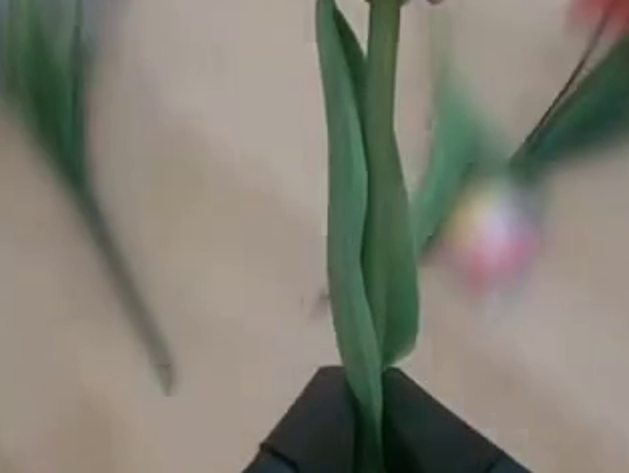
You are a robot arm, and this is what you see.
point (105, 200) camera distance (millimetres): 351
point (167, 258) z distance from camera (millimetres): 331
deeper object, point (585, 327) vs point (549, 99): point (549, 99)
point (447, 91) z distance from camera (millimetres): 331
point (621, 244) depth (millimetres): 313
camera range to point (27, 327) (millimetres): 318
